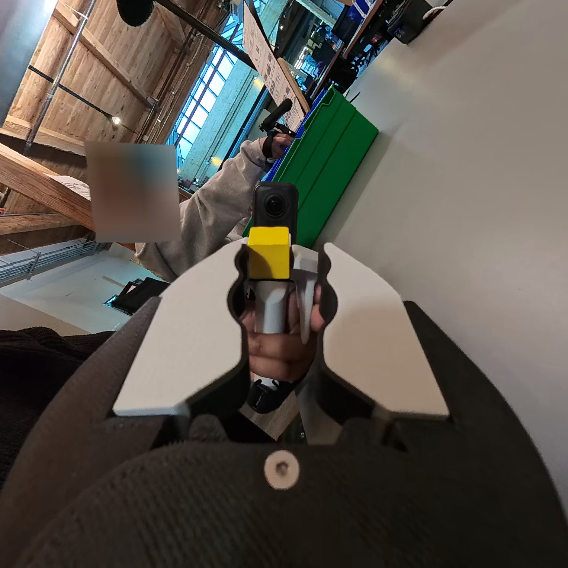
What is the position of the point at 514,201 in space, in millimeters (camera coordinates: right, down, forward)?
(131, -48, 166)

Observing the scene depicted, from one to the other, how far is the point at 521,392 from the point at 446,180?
6.81 inches

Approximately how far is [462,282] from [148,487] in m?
0.18

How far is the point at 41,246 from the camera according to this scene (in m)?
4.45

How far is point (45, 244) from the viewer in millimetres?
4528

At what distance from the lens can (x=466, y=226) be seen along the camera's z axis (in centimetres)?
19.2

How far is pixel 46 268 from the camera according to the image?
169.85 inches

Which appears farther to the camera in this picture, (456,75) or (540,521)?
(456,75)

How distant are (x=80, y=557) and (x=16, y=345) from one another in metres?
0.42

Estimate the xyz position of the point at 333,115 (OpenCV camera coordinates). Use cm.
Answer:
(7.5, -25.8, 43.8)

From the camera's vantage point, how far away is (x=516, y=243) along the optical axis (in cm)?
15.3

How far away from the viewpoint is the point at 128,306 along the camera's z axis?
1258mm

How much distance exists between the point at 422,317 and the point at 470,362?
0.69 inches

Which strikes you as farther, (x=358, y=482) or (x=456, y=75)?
(x=456, y=75)

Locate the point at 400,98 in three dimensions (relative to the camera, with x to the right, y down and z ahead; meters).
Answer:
(0.184, -0.295, 0.454)

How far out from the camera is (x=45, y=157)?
11.986 feet

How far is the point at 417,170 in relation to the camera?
0.944ft

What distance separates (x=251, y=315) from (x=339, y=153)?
329mm

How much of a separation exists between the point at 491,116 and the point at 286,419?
1.362 ft

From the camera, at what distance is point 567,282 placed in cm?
12.4
